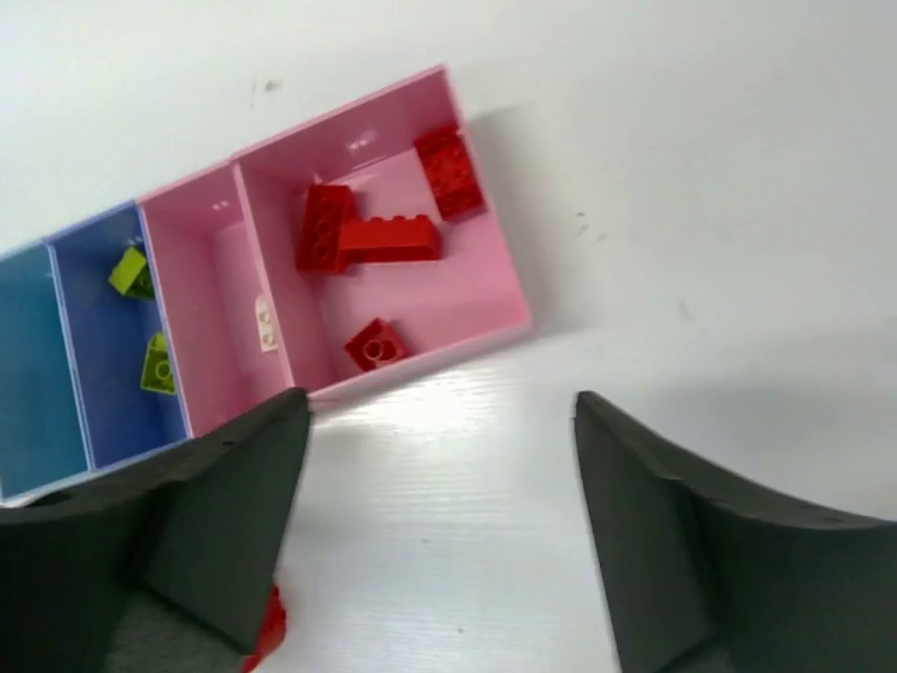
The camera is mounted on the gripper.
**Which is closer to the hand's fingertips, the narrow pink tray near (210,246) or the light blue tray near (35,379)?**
narrow pink tray

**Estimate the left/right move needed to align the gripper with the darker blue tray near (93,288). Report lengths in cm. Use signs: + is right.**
-26.4

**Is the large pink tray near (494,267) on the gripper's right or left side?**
right

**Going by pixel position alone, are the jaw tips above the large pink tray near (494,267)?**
no

